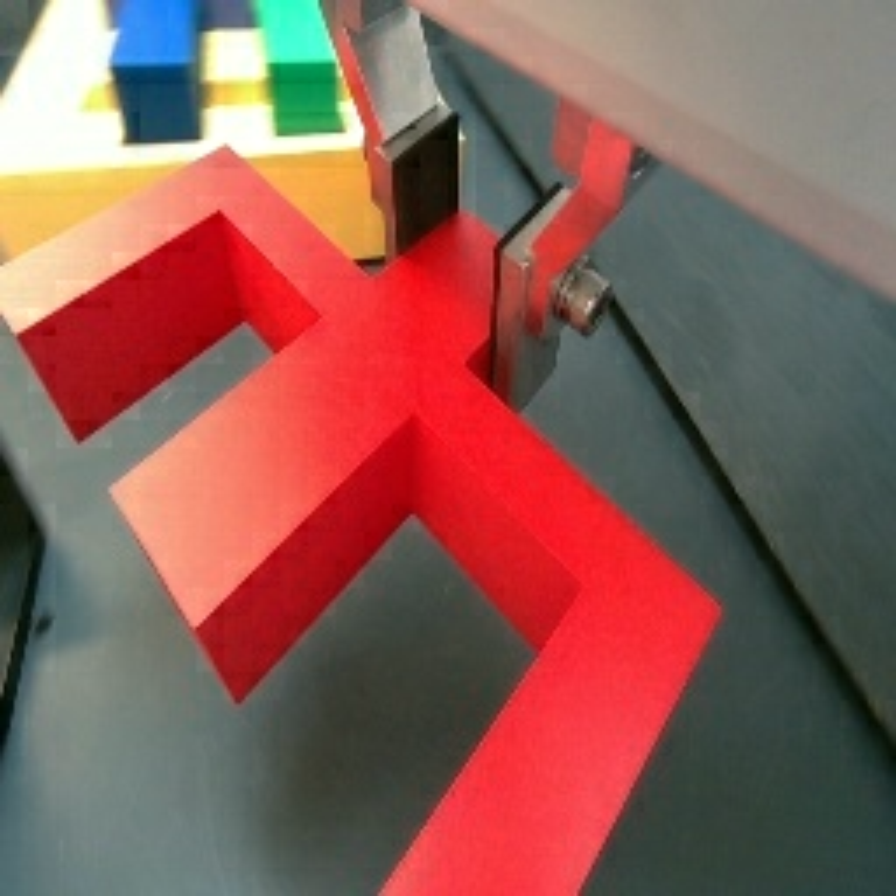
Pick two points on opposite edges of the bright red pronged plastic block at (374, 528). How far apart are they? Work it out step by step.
Physical span ≈ 7.5 cm
Edge pixels: (196, 636), (534, 432)
Apparent span = sqrt((534 - 196)^2 + (636 - 432)^2) = 395 px
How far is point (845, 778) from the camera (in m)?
0.177
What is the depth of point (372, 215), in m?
0.303
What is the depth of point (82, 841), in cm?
15.2
